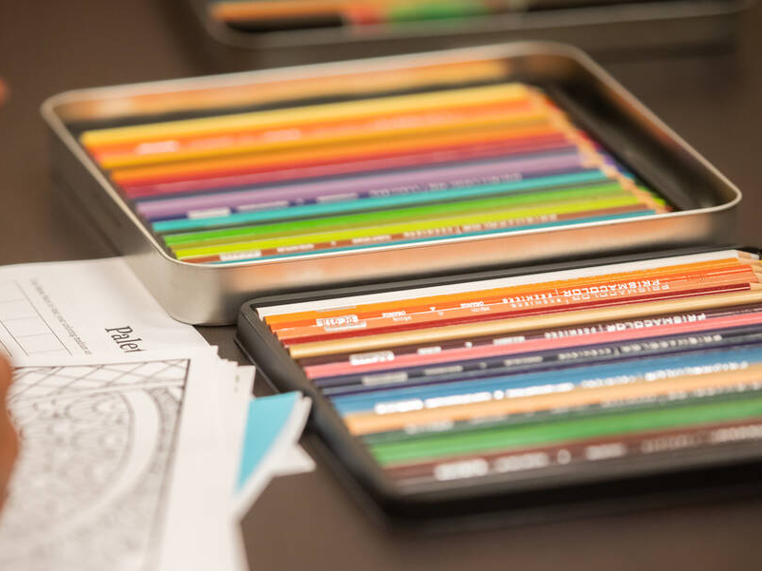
Please identify which of the purple colored pencil seen at (x=365, y=184) and the colored pencil seen at (x=559, y=343) is nearest the camera. Use a full sentence.
=> Between the purple colored pencil seen at (x=365, y=184) and the colored pencil seen at (x=559, y=343), the one closer to the camera is the colored pencil.
Work out how far the silver metal tin seen at (x=406, y=258) is from the camera's viewpoint. In inches, please. Roughly is fine. Use a full sentence.
=> The range from the camera to the silver metal tin seen at (x=406, y=258) is 28in.
Please, the length of the purple colored pencil seen at (x=365, y=184)? In inches, please. Roughly is fine. Use a full sentence.
=> The real-world length of the purple colored pencil seen at (x=365, y=184) comes to approximately 7in.
I'd like the real length of the silver metal tin seen at (x=406, y=258), please. In inches, please. Roughly is fine. Use a full sentence.
=> Measured along its longest side, the silver metal tin seen at (x=406, y=258) is about 9in.
